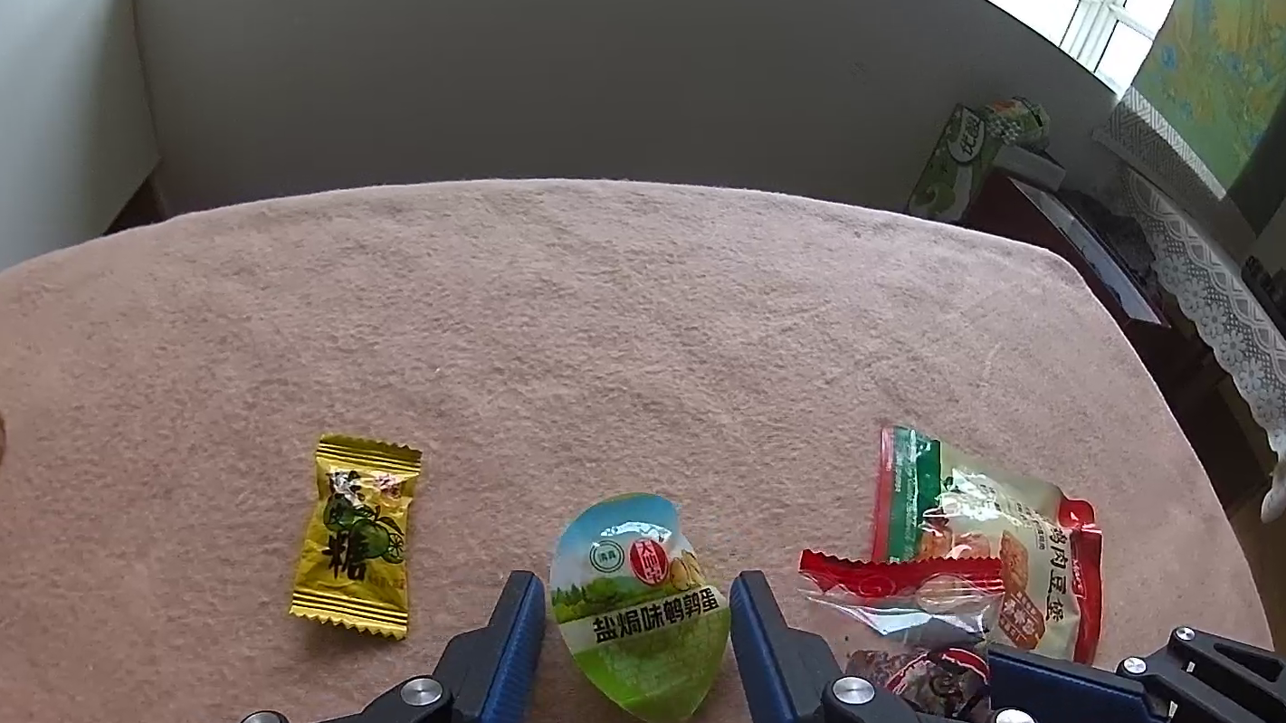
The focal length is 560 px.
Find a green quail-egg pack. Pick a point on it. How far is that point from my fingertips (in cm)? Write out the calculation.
Where the fingertips would meet: pixel (636, 587), depth: about 13.1 cm
Green quail-egg pack: pixel (644, 620), depth: about 10.5 cm
Forward = object depth - fingertip depth = 10.5 - 13.1 = -2.6 cm
Right of the fingertips: about 0.2 cm
Down from the fingertips: about 0.0 cm
Total distance = sqrt(forward^2 + right^2 + down^2) = sqrt((-2.6)^2 + 0.2^2 + 0.0^2) = 2.6 cm
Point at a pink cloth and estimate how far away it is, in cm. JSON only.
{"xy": [649, 312], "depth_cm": 18.6}
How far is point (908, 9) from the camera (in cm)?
49.4
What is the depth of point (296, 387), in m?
0.143
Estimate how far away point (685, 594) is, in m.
0.109
